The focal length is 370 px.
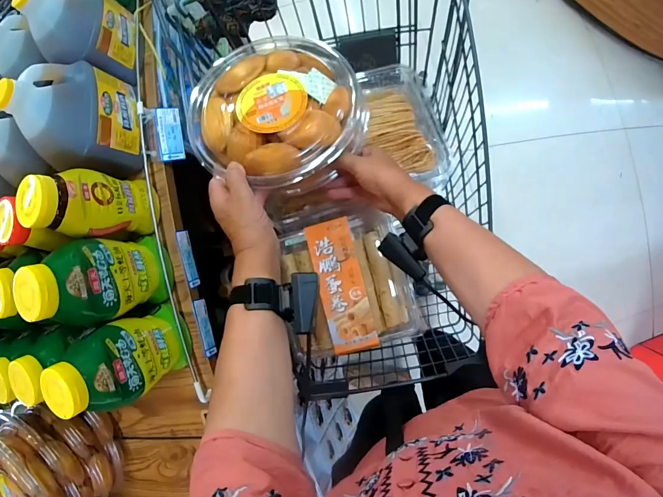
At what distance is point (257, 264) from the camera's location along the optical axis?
0.403 meters

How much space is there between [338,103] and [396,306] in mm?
319

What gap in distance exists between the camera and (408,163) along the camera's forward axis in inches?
23.27

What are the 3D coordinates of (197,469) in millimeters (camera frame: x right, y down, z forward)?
(-124, 199, 279)

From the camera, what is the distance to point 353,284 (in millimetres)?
573

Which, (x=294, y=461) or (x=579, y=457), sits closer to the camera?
(x=579, y=457)

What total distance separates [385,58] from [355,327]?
526 millimetres

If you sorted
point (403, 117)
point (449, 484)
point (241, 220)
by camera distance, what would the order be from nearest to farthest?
point (449, 484)
point (241, 220)
point (403, 117)

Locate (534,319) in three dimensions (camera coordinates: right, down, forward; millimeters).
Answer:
(174, 59, 280)

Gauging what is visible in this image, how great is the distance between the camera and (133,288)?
397 millimetres

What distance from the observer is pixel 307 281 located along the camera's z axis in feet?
1.376

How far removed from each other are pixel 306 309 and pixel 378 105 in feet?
1.262

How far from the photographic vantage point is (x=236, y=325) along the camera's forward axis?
1.215ft

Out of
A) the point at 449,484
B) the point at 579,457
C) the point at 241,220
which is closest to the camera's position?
the point at 579,457

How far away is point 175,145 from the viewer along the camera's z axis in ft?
1.608

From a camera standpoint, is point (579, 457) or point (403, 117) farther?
point (403, 117)

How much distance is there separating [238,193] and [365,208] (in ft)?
0.910

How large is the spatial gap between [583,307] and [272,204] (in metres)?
0.480

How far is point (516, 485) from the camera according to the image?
177 mm

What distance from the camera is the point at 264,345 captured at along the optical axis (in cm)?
36.6

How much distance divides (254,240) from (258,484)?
0.841 ft

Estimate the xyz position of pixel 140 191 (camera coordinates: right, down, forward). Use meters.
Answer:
(-0.254, -0.079, 0.445)
